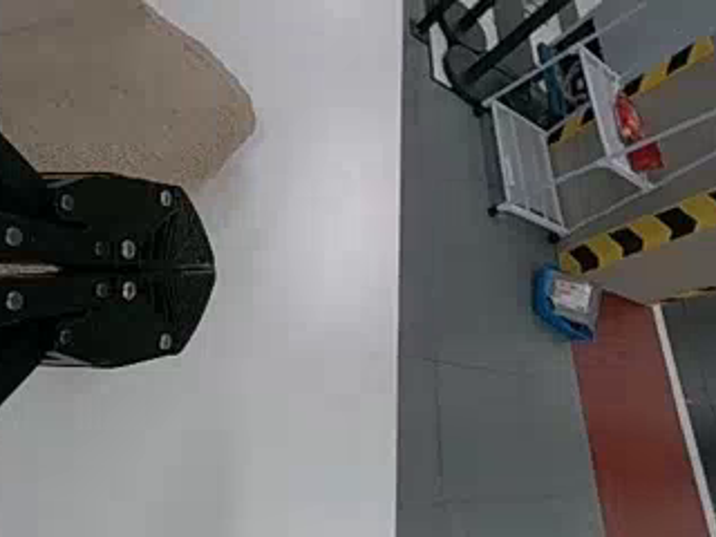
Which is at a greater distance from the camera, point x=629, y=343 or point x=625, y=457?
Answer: Point x=629, y=343
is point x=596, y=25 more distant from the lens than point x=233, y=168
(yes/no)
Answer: Yes
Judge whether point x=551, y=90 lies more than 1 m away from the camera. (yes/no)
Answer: Yes
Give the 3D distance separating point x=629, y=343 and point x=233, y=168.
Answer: 2.45 m
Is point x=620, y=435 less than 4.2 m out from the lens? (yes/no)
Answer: Yes
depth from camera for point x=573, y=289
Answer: 1.89 m
